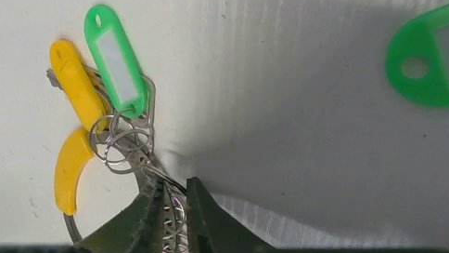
Imagine someone sliding the green-tagged key @ [114, 56] over to the green tag @ [425, 53]. Right or left, in the image?
(A) right
(B) left
(A) right
Does the green tag @ [425, 53] have to move farther from or closer to the camera to get to the green-tagged key @ [114, 56]?
(A) farther
(B) closer
(A) farther
